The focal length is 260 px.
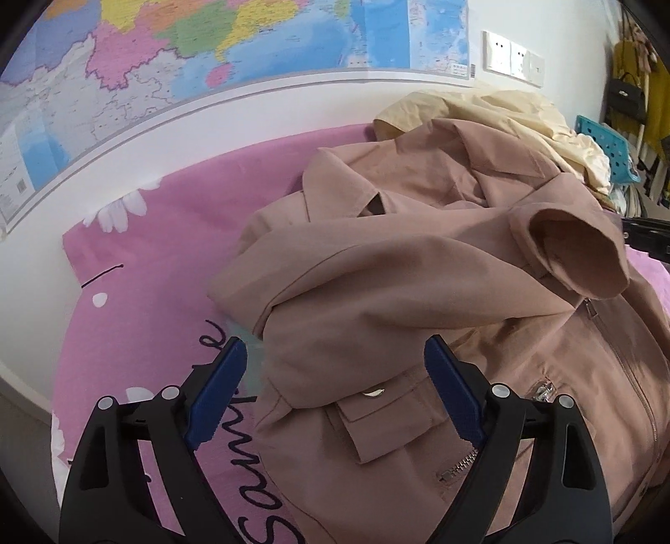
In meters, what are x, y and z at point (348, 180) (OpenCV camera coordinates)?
(0.012, -0.092, 0.240)

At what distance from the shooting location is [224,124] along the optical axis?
27.0 centimetres

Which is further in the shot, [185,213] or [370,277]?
[185,213]

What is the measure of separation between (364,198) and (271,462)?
0.216m

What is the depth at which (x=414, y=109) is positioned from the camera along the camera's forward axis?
28.7cm

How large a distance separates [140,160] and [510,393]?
1.363 feet

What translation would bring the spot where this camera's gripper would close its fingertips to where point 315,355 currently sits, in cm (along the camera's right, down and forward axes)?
(-1.0, 0.7, 0.1)

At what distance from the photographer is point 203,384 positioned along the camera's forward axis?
7.3cm

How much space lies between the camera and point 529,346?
0.136 metres

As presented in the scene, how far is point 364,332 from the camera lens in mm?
130

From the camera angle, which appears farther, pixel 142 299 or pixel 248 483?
pixel 142 299

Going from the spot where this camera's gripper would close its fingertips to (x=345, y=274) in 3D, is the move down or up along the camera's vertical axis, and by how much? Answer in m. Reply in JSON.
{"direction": "up", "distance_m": 0.035}

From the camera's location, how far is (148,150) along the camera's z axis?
9.63 inches

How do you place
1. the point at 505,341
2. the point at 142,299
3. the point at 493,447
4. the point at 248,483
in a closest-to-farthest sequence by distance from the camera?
the point at 493,447
the point at 248,483
the point at 505,341
the point at 142,299

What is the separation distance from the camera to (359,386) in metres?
0.129

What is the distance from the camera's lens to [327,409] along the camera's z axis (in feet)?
0.440

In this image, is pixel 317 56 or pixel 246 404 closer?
pixel 246 404

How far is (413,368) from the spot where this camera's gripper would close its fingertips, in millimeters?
47

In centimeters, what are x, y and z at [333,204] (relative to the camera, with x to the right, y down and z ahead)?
(-0.3, -6.4, 22.6)

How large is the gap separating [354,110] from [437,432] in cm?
38.6

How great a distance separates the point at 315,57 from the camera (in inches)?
9.71

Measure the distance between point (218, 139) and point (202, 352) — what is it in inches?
10.47

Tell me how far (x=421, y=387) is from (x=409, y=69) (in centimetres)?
41.9

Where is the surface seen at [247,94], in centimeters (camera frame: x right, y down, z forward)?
(-11.3, -23.0, 25.5)

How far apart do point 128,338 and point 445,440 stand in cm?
27.4

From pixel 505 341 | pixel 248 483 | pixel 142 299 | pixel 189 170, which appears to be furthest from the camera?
pixel 189 170

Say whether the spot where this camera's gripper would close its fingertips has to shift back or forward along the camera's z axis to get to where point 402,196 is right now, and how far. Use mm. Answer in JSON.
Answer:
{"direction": "forward", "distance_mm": 103}
